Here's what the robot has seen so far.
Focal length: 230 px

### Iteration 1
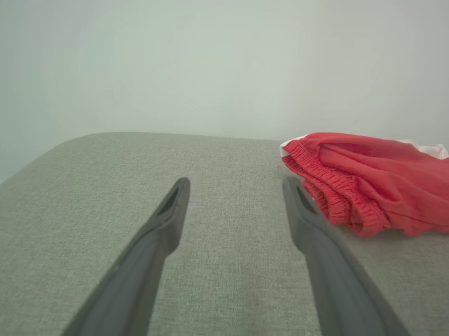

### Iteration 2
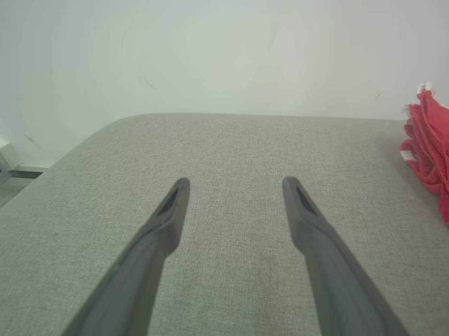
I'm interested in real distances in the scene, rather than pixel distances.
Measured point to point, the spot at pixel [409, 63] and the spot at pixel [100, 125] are 83.6 centimetres apart.
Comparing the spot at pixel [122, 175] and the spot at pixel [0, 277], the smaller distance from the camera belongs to the spot at pixel [0, 277].
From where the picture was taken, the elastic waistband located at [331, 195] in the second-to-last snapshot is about 20.5 centimetres away.
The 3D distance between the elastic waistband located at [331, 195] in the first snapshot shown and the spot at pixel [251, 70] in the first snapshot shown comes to 38.7 centimetres.
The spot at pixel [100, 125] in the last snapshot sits 69.7 centimetres from the camera.
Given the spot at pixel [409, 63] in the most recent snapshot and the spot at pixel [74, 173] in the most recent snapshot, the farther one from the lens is the spot at pixel [409, 63] in the most recent snapshot.
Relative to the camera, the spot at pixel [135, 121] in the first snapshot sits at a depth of 57.9 centimetres.
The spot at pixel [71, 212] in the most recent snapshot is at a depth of 24.4 centimetres.
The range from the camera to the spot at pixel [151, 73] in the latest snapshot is 59.9 centimetres.
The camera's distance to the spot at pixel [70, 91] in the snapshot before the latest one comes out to 55.1 centimetres.
